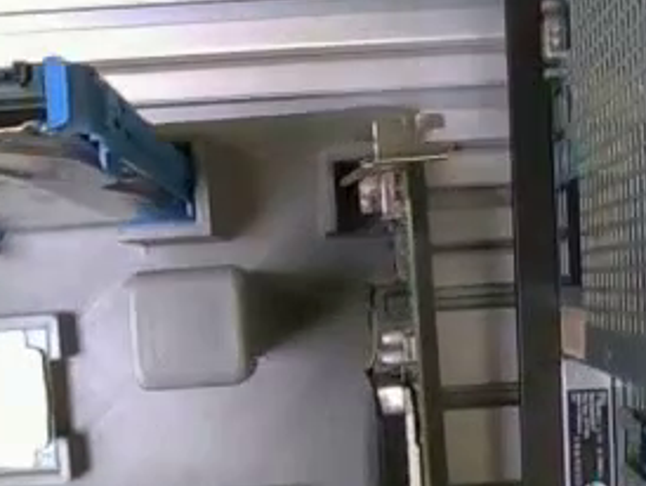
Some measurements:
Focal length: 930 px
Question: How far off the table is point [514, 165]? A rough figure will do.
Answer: Its height is 2 cm.

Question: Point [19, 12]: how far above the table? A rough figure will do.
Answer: Its height is 0 cm.

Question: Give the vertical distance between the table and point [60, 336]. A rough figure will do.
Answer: Its height is 2 cm.

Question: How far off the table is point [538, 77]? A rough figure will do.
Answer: It's 2 cm up.

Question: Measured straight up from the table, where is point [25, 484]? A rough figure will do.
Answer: Its height is 2 cm.

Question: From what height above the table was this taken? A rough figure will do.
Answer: The camera is at 37 cm.

